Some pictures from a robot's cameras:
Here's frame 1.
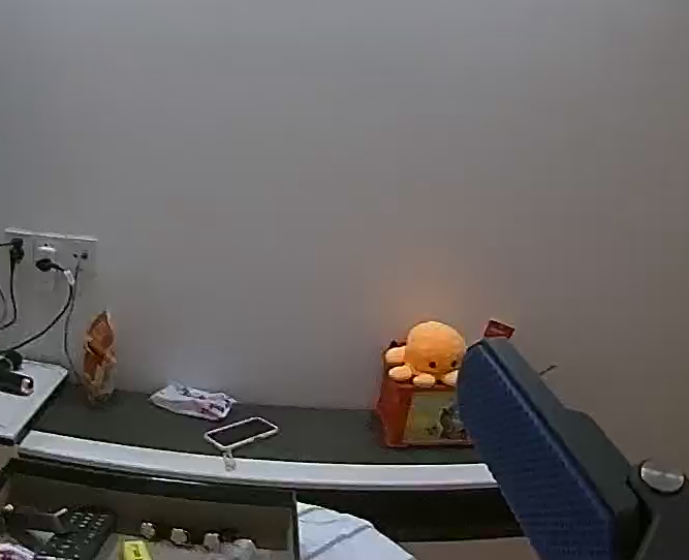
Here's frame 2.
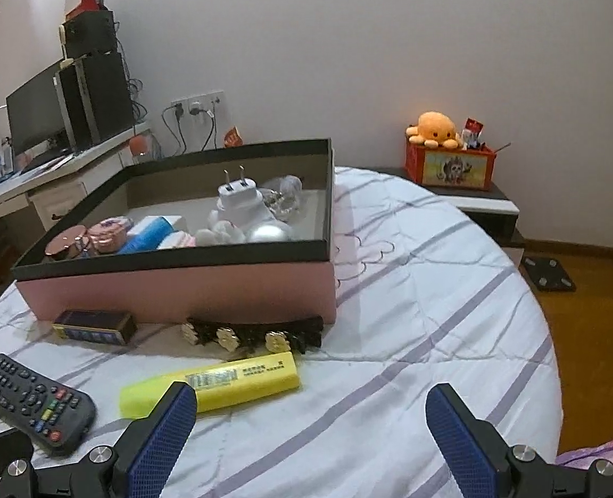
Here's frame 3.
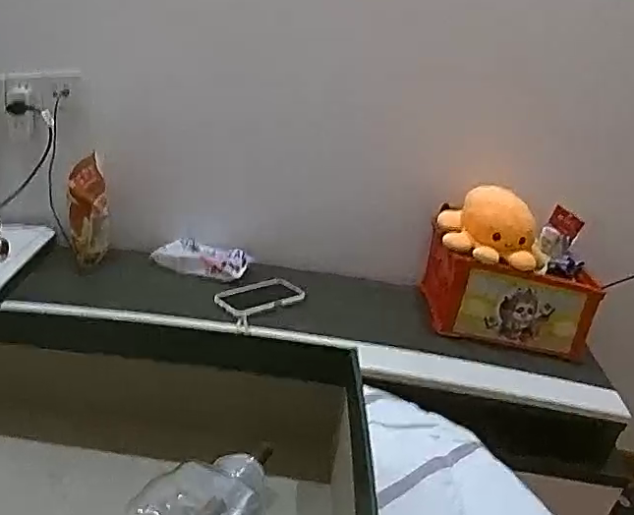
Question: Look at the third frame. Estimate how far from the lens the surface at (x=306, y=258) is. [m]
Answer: 1.27

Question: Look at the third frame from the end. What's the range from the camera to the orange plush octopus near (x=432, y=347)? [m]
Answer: 1.39

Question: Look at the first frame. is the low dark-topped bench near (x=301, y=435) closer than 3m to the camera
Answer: Yes

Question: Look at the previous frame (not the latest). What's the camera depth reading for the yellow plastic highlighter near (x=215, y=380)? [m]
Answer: 0.15

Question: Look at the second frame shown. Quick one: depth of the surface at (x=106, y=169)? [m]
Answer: 1.01

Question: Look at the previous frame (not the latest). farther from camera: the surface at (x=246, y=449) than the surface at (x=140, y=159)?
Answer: No

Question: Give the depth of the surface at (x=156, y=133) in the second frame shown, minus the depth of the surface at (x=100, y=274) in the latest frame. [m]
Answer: 0.19

